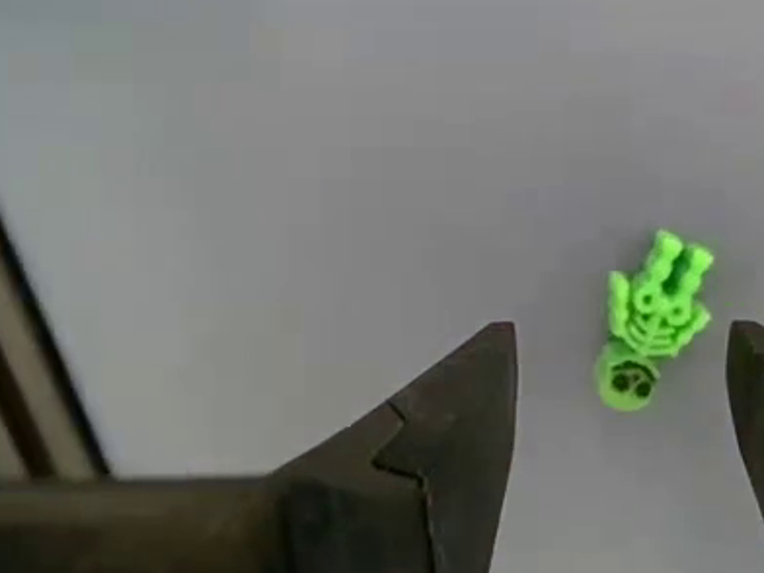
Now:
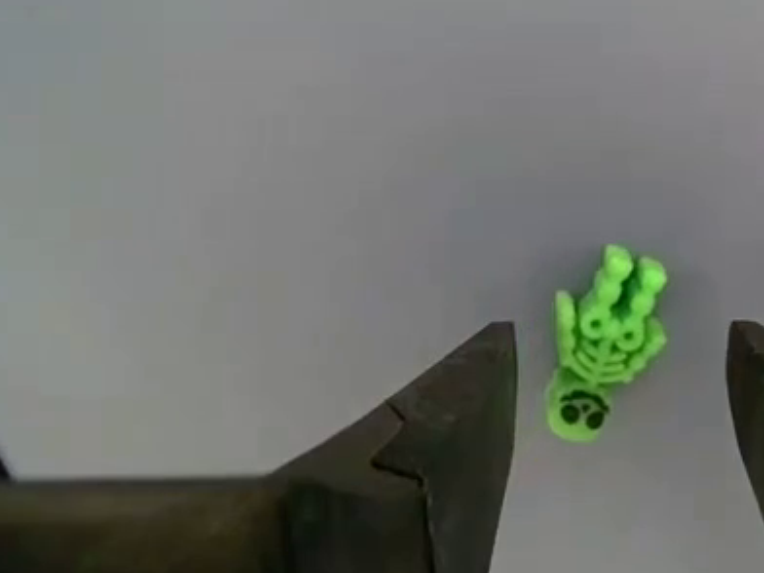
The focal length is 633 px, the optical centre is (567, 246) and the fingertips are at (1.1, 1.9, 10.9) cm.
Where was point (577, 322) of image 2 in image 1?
[631, 296]
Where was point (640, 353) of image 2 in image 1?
[686, 328]
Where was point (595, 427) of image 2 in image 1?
[643, 397]
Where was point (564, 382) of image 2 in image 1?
[616, 353]
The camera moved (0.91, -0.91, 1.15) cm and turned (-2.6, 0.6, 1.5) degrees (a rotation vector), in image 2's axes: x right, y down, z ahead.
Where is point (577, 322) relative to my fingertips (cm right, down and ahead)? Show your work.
Same point in image 1: (631, 296)
Lens distortion: small
Without the rotation = (631, 296) rotated by (2.6, -0.6, -1.5) degrees = (625, 266)
Shift in y = 266 − 322 = -56 px
Pixels from centre = 266 − 246 = 20 px
Depth = (focal length × move down − pixels from centre × move ahead) ÷ shift = (633 × (-0.91) − 20 × 1.15) ÷ (-56) = (-576.03 − 23) ÷ (-56) = -599.03 ÷ (-56) = 10.7 cm
Right of the camera = (x − centre x) × depth ÷ focal length = (577 − 567) × 10.7 ÷ 633 = 0.2 cm
Down from the camera = (y − centre y) × depth ÷ focal length = (322 − 246) × 10.7 ÷ 633 = 1.3 cm
Offset = (right, down, depth) − fingertips = (0.2, 1.3, 10.7) − (1.1, 1.9, 10.9) = (-0.9, -0.6, -0.2) cm
Would the fingertips close on that exact spot? yes
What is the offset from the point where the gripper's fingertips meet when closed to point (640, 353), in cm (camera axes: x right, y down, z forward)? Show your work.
Same point in image 1: (686, 328)
Lens distortion: small
Without the rotation = (686, 328) rotated by (2.6, -0.6, -1.5) degrees = (680, 296)
Shift in y = 296 − 353 = -57 px
Pixels from centre = 296 − 246 = 50 px
Depth = (focal length × move down − pixels from centre × move ahead) ÷ shift = (633 × (-0.91) − 50 × 1.15) ÷ (-57) = (-576.03 − 57.5) ÷ (-57) = -633.53 ÷ (-57) = 11.1 cm
Right of the camera = (x − centre x) × depth ÷ focal length = (640 − 567) × 11.1 ÷ 633 = 1.3 cm
Down from the camera = (y − centre y) × depth ÷ focal length = (353 − 246) × 11.1 ÷ 633 = 1.9 cm
Offset = (right, down, depth) − fingertips = (1.3, 1.9, 11.1) − (1.1, 1.9, 10.9) = (0.2, 0.0, 0.2) cm
Would the fingertips close on that exact spot? yes
